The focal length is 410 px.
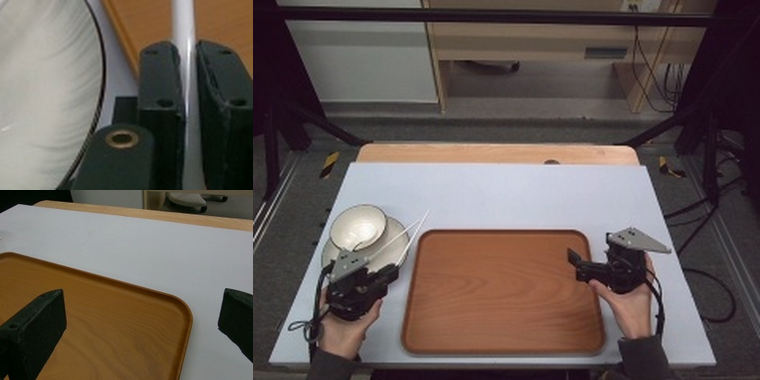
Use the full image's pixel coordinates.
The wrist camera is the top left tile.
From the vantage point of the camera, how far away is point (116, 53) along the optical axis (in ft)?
0.689

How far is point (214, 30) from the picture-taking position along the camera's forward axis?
8.66 inches

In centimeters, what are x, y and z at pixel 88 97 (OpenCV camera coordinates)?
(-1.5, 0.1, 16.8)

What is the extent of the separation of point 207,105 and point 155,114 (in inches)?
0.60

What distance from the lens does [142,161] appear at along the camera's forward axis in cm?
6.6

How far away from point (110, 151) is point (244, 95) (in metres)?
0.029

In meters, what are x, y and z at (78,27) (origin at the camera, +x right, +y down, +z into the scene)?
(-0.022, -0.032, 0.188)

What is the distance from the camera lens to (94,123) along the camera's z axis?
15.5 cm

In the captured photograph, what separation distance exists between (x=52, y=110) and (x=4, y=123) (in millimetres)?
21

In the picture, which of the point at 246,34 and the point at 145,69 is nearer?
the point at 145,69

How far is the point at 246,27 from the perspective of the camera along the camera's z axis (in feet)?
0.733

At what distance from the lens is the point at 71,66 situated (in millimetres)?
186

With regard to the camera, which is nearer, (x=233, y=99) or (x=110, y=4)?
(x=233, y=99)

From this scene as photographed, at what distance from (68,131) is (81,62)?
3.3 cm

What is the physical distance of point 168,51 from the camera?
98 mm

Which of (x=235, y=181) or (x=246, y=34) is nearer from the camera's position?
(x=235, y=181)

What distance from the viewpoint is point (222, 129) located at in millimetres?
77
